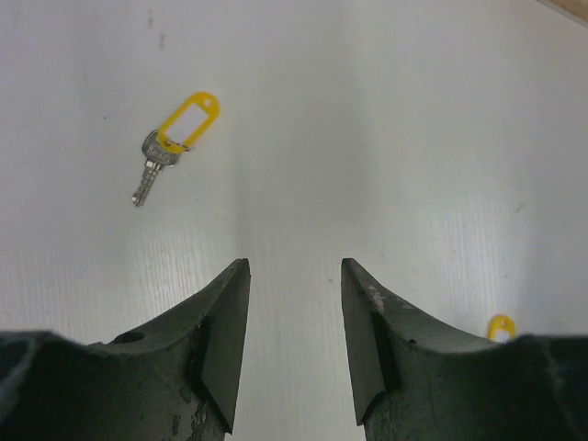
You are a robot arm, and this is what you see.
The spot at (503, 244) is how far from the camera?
Approx. 28.4 centimeters.
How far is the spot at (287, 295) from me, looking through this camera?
Approx. 25.5 centimeters.
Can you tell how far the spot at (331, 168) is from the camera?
Approx. 25.9 centimeters.
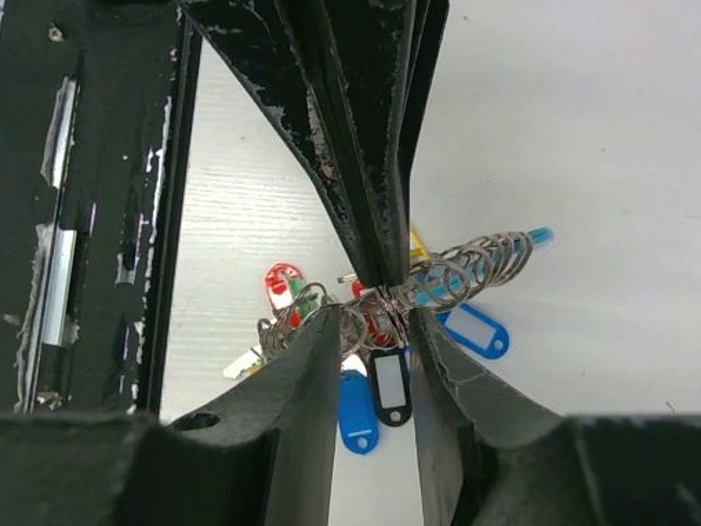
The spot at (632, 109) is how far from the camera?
Approx. 34.4 centimeters.
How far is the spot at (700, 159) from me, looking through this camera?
Approx. 33.8 centimeters.
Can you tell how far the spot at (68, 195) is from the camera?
Approx. 34.0 centimeters.
